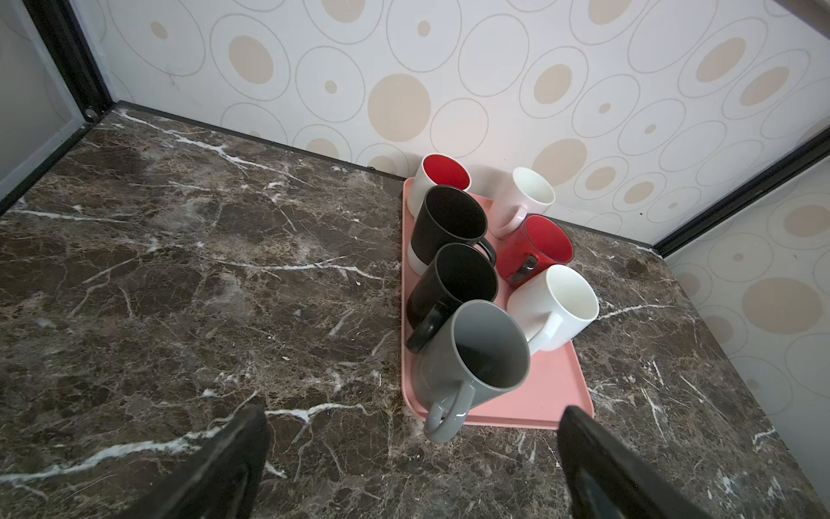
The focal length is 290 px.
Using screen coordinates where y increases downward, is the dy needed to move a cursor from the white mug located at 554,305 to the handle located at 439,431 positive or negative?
Positive
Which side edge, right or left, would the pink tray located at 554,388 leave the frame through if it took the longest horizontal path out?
Left
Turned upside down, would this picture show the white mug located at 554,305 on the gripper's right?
No
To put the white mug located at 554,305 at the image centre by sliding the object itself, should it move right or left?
Left
